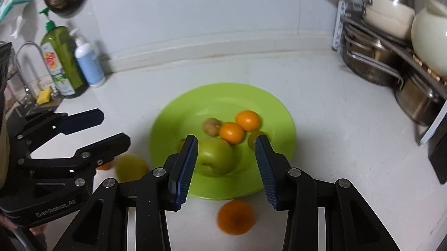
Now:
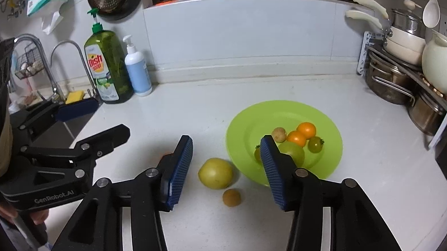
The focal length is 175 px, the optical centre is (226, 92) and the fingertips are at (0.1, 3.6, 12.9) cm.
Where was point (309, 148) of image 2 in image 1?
[249, 144]
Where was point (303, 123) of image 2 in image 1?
[244, 112]
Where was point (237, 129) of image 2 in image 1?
[167, 119]
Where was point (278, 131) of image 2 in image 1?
[209, 123]
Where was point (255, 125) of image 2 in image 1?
[189, 114]
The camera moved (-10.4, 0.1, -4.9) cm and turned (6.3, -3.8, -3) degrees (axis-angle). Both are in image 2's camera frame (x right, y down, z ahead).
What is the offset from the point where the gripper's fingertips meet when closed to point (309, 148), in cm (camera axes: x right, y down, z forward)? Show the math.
In image 1: (249, 144)
Lens distortion: too large to triangulate
Depth by eye ≈ 27.1 cm
Right of the camera ≈ 14.6 cm
Down from the camera ≈ 9.9 cm
Offset = (right, down, depth) − fingertips = (14.6, 9.9, 27.1) − (0.1, 3.6, 12.9) = (14.5, 6.3, 14.2) cm
If I closed now, would that point be between the fingertips? no
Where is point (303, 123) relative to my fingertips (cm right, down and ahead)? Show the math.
In image 1: (244, 112)
Lens distortion: too large to triangulate
Depth by eye ≈ 30.0 cm
Right of the camera ≈ 14.4 cm
Down from the camera ≈ 5.9 cm
Offset = (right, down, depth) − fingertips = (14.4, 5.9, 30.0) − (0.1, 3.6, 12.9) = (14.3, 2.3, 17.1) cm
If I closed now, would that point be between the fingertips? no
